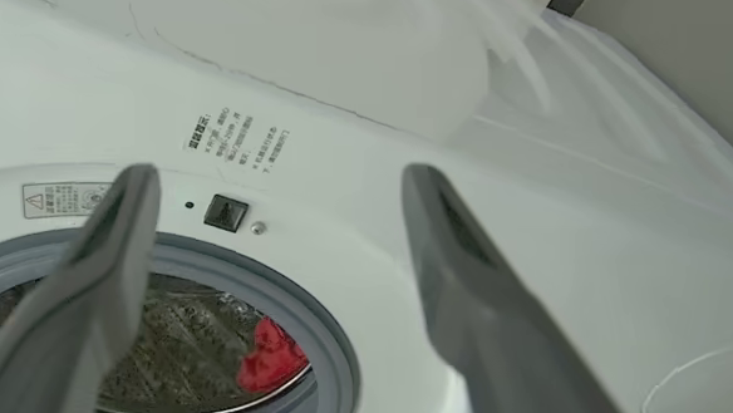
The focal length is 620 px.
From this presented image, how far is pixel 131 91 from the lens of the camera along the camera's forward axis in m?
0.283

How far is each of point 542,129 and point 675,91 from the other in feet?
1.272

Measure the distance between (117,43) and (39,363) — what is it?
231mm

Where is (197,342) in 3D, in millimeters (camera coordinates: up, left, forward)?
(-152, 190, 692)

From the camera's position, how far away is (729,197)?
500 millimetres

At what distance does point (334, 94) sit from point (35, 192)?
0.597ft

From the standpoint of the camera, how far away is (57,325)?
0.248 feet

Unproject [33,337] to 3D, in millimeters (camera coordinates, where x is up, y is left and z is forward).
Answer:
(-16, 41, 73)

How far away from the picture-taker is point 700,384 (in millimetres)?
496

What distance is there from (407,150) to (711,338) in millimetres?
276

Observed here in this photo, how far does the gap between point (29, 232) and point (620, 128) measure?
0.438 metres

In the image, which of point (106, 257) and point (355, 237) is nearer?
point (106, 257)

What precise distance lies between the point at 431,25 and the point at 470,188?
20.6 centimetres

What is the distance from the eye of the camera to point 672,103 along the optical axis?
683 mm

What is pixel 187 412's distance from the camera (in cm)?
64.8

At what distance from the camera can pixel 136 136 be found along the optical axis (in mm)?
300

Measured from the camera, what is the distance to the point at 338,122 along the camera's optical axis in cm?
31.1

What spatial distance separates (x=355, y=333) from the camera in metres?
0.446

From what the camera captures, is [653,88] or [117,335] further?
[653,88]

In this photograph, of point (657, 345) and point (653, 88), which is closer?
point (657, 345)

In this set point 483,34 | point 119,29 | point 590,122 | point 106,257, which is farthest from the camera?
point 483,34

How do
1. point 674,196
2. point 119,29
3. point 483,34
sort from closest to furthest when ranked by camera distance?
point 119,29
point 674,196
point 483,34

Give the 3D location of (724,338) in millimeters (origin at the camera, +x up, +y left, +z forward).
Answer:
(-88, -240, 464)
